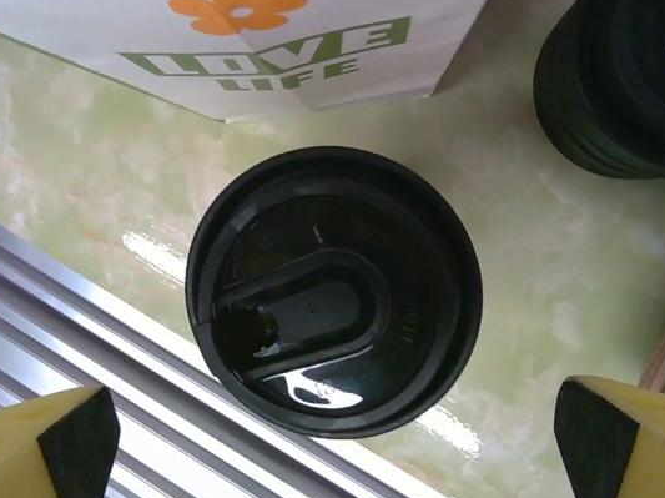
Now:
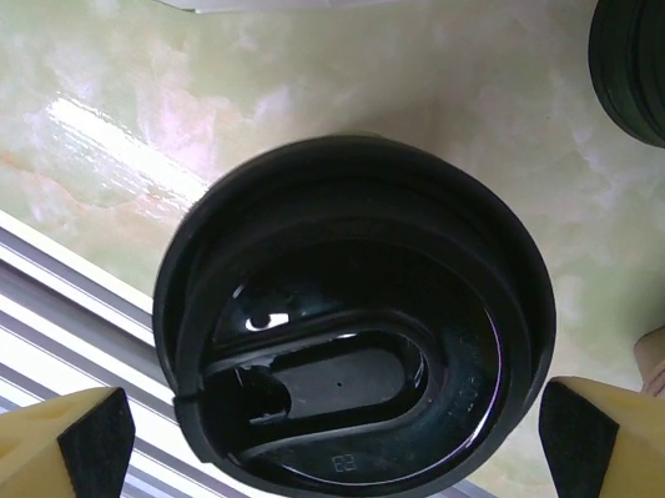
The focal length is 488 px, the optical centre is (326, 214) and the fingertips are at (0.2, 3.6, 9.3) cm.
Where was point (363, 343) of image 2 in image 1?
[328, 276]
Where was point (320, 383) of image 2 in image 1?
[299, 312]
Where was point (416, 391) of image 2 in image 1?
[369, 316]
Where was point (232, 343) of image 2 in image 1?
[237, 283]
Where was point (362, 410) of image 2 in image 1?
[331, 334]
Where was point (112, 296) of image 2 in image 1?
[166, 353]
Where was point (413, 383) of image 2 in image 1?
[367, 310]
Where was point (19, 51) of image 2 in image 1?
[104, 152]
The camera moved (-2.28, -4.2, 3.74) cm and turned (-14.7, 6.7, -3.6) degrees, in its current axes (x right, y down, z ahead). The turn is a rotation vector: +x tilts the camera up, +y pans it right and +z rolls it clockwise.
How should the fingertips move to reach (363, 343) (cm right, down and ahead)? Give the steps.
Same point in image 1: (328, 276)
Lens distortion: small
Corrected for the turn = (328, 276) rotated by (14.7, -6.7, 3.6) degrees = (270, 148)
Parallax in y = 148 - 343 = -195 px
Pixels from centre = 148 - 214 = -66 px
Depth = (focal length · move down - pixels from centre · move ahead) / parallax = (488 · (-4.2) - (-66) · 3.74) / (-195) = (-2049.6 - (-246.84)) / (-195) = -1802.76 / (-195) = 9.2 cm
Right of the camera = (x - centre x) · depth / focal length = (363 - 326) · 9.2 / 488 = 0.7 cm
Down from the camera = (y - centre y) · depth / focal length = (343 - 214) · 9.2 / 488 = 2.4 cm
From the fingertips = (right, down, depth) - fingertips = (0.7, 2.4, 9.2) - (0.2, 3.6, 9.3) = (0.5, -1.2, -0.1) cm
Would closing now pinch that exact spot? maybe
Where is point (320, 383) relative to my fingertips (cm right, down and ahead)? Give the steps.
Same point in image 1: (299, 312)
Lens distortion: small
Corrected for the turn = (299, 312) rotated by (14.7, -6.7, 3.6) degrees = (240, 182)
Parallax in y = 182 - 383 = -201 px
Pixels from centre = 182 - 214 = -32 px
Depth = (focal length · move down - pixels from centre · move ahead) / parallax = (488 · (-4.2) - (-32) · 3.74) / (-201) = (-2049.6 - (-119.68)) / (-201) = -1929.92 / (-201) = 9.6 cm
Right of the camera = (x - centre x) · depth / focal length = (320 - 326) · 9.6 / 488 = -0.1 cm
Down from the camera = (y - centre y) · depth / focal length = (383 - 214) · 9.6 / 488 = 3.3 cm
From the fingertips = (right, down, depth) - fingertips = (-0.1, 3.3, 9.6) - (0.2, 3.6, 9.3) = (-0.3, -0.3, 0.3) cm
Would closing now pinch that exact spot? yes
